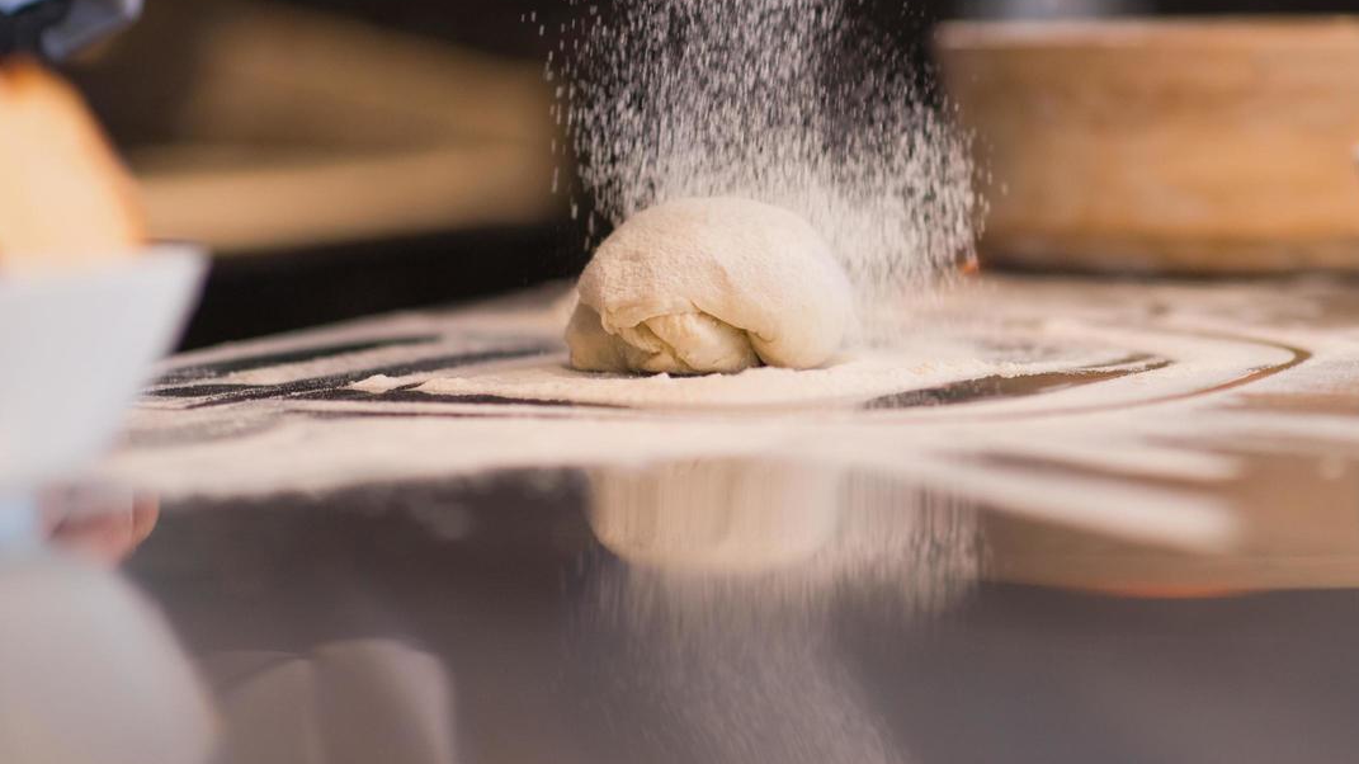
the ball of dough located at column 709, row 291 actual length = 113 millimeters
